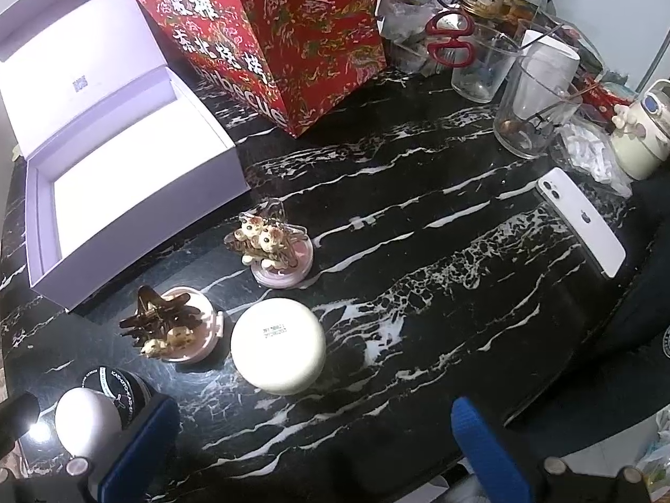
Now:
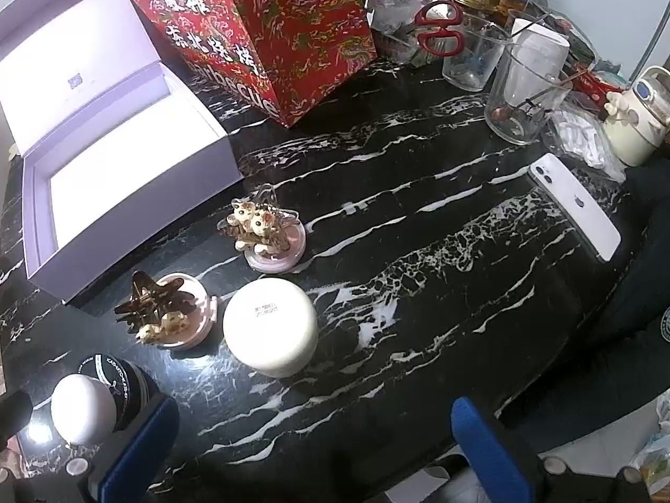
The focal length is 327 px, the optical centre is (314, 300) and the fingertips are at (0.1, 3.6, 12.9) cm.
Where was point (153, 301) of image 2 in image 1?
[158, 316]
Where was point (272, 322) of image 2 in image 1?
[280, 343]
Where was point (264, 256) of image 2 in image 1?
[271, 271]
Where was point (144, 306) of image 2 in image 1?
[149, 321]
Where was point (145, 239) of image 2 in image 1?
[150, 249]
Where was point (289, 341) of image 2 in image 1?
[298, 363]
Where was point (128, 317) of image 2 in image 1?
[133, 331]
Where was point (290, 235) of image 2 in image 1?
[298, 250]
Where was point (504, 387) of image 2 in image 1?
[509, 403]
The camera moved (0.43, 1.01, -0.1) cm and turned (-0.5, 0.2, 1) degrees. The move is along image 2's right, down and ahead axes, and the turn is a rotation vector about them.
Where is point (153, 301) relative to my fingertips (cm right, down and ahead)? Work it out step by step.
Same point in image 1: (158, 316)
Lens distortion: too large to triangulate
Estimated depth ≈ 19.8 cm
Right of the camera ≈ -10.7 cm
Down from the camera ≈ 0.1 cm
Offset = (right, down, depth) - fingertips = (-10.7, 0.1, 19.8) - (0.1, 3.6, 12.9) = (-10.8, -3.5, 6.9) cm
Would the fingertips close on that exact spot? no
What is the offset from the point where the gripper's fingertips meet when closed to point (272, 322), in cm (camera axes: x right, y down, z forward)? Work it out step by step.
Same point in image 1: (280, 343)
Lens distortion: small
With the camera's turn undone = (280, 343) rotated by (0.5, -0.2, -1) degrees = (280, 341)
Shift in y = 341 - 322 = 19 px
Pixels from centre = 341 - 300 = 41 px
Depth = (focal length · move down - pixels from centre · move ahead) / shift = (327 · 1.01 - 41 · (-0.1)) / 19 = (330.27 - (-4.1)) / 19 = 334.37 / 19 = 17.6 cm
Right of the camera = (x - centre x) · depth / focal length = (272 - 314) · 17.6 / 327 = -2.3 cm
Down from the camera = (y - centre y) · depth / focal length = (322 - 300) · 17.6 / 327 = 1.2 cm
Offset = (right, down, depth) - fingertips = (-2.3, 1.2, 17.6) - (0.1, 3.6, 12.9) = (-2.4, -2.4, 4.7) cm
Would the fingertips close on that exact spot? no
